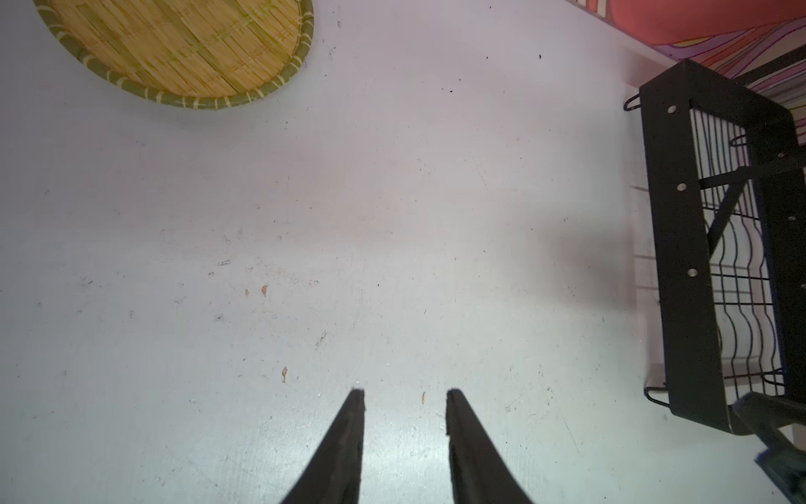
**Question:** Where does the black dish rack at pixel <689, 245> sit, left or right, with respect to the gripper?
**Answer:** right

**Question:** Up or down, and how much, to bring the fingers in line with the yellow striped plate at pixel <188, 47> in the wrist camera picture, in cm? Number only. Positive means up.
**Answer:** +11.9

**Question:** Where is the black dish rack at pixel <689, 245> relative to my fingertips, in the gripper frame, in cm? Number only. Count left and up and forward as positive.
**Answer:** (-32.2, -5.4, +22.3)

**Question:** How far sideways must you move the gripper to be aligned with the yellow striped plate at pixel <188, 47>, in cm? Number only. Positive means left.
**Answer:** +16.7

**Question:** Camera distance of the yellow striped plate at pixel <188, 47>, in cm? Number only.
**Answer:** 21.8

